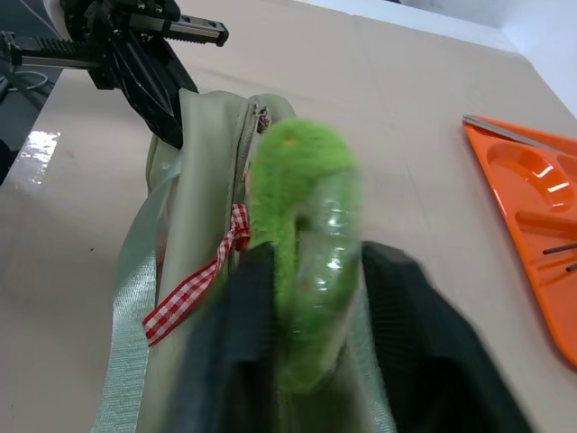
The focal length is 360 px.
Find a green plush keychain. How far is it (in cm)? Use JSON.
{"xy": [303, 187], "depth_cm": 9.7}
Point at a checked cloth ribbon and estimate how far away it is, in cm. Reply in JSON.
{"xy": [171, 311], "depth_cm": 11.2}
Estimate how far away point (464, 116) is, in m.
0.516
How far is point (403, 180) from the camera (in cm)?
40.5
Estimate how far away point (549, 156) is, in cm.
48.0
